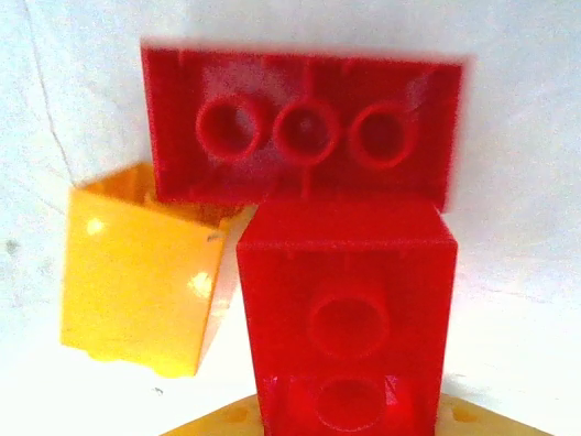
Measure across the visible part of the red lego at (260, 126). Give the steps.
Real size ≈ 6.2 cm
Edge pixels: (150, 121), (452, 137)
Size in pixels = √((452 - 150)² + (137 - 121)²) = 302 px
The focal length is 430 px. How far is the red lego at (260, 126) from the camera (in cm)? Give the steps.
Distance = focal length · real size / size in pixels = 430 · 6.2 / 302 = 8.8 cm
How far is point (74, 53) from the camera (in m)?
0.103
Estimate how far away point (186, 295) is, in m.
0.092
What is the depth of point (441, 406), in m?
0.083
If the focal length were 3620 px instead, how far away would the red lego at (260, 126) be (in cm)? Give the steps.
Distance = focal length · real size / size in pixels = 3620 · 6.2 / 302 = 74.3 cm
